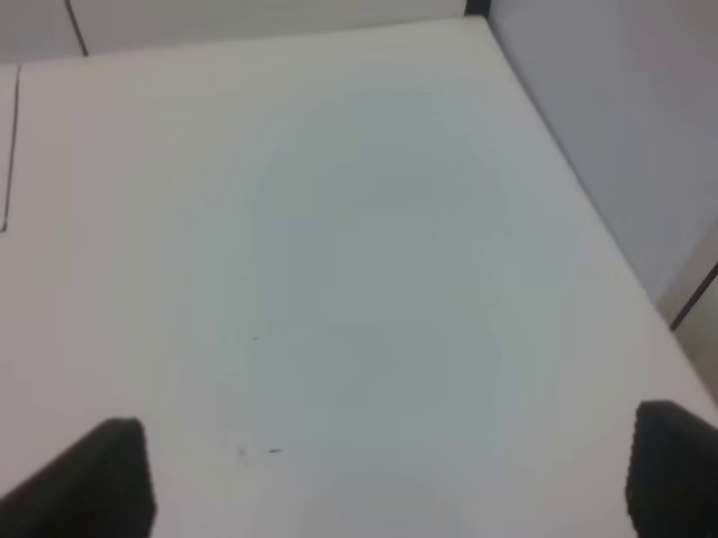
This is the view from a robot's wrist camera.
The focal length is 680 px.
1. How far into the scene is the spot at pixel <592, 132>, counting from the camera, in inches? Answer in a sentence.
The spot at pixel <592, 132> appears at a camera distance of 23.7in.
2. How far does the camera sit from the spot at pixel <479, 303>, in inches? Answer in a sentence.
Relative to the camera, the spot at pixel <479, 303> sits at a depth of 21.1in.
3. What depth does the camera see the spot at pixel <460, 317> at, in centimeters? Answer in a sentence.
Measured from the camera, the spot at pixel <460, 317> is 52.7cm away.
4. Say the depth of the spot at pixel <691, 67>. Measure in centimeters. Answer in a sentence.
From where the picture was taken, the spot at pixel <691, 67> is about 47.2cm away.
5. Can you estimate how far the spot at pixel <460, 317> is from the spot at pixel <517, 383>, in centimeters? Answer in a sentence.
A string stretched from the spot at pixel <517, 383> to the spot at pixel <460, 317> would measure 6.7cm.
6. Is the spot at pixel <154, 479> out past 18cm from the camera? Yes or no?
Yes.
